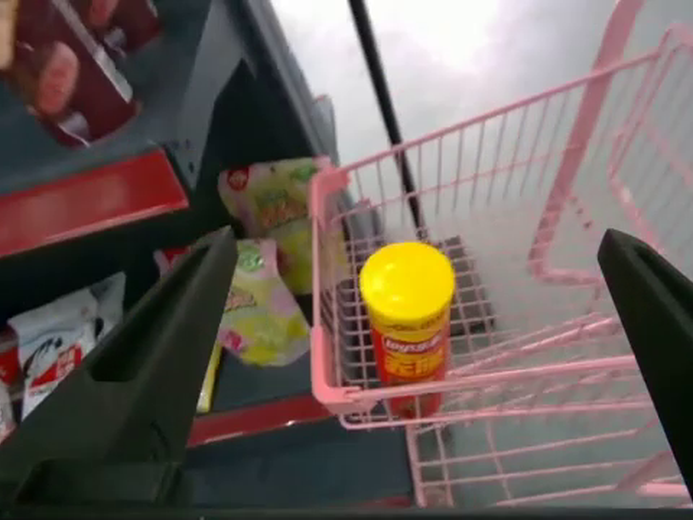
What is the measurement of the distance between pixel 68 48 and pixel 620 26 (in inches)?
21.56

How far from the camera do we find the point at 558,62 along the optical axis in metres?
1.823

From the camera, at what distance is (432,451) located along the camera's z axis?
41.00 inches

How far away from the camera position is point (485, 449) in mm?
1042

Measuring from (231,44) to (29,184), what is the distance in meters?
0.246

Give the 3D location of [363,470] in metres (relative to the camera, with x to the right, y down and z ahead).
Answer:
(0.034, 0.413, 0.935)

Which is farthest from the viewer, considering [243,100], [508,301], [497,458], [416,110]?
[416,110]

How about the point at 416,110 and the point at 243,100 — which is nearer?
the point at 243,100

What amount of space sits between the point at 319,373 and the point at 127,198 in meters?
0.205

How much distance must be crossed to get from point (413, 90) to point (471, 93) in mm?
239

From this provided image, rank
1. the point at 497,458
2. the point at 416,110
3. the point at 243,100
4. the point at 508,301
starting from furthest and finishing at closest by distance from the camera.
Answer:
1. the point at 416,110
2. the point at 508,301
3. the point at 497,458
4. the point at 243,100

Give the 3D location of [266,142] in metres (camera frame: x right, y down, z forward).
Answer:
(-0.111, -0.165, 0.680)

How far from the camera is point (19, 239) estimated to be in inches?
14.66

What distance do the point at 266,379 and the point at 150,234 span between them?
12.67 inches

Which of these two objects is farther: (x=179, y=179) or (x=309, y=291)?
(x=309, y=291)

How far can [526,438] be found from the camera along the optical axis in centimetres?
103.6

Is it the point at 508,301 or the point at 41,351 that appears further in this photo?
the point at 508,301

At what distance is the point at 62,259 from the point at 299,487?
23.96 inches

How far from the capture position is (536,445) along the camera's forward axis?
1021 mm

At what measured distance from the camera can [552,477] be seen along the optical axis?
97.3 centimetres

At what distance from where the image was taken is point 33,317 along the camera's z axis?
81.5 centimetres

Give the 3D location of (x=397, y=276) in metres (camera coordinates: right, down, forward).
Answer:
(0.038, 0.012, 0.346)

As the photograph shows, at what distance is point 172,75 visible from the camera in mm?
390
